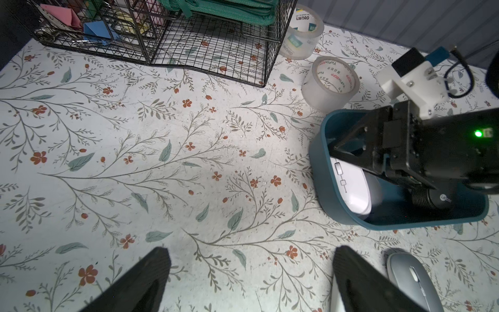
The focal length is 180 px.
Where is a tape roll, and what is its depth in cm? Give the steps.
Pixel: (321, 96)
Endpoints: (317, 110), (343, 61)
Size in the image = sqrt((343 - 317)^2 + (110 - 61)^2) = 55 px
Real size ≈ 10.6 cm
Depth = focal length * real size / size in the image = 180 * 10.6 / 55 = 34.7 cm
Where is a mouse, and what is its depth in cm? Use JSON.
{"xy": [408, 275], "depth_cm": 23.4}
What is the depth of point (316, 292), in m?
0.227
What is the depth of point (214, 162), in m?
0.272
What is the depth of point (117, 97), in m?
0.288
